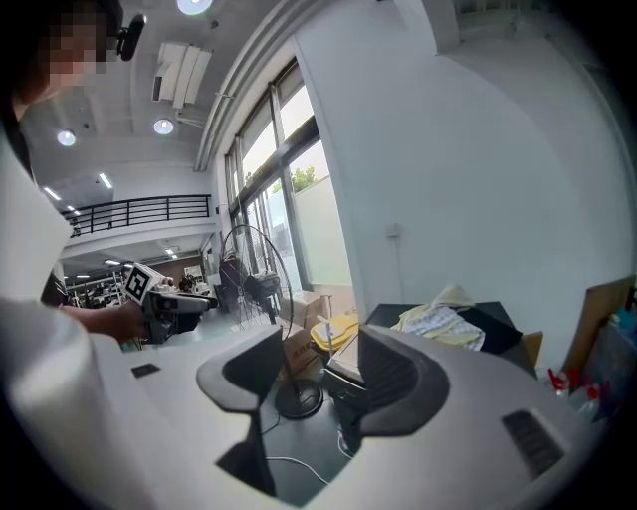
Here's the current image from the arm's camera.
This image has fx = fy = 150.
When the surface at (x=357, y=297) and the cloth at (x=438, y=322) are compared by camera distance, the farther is the surface at (x=357, y=297).
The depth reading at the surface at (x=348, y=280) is 1.60 m.
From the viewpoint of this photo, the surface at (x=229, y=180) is 3.61 m away.
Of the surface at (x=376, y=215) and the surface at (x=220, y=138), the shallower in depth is the surface at (x=376, y=215).
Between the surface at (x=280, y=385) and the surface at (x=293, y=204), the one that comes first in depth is the surface at (x=280, y=385).
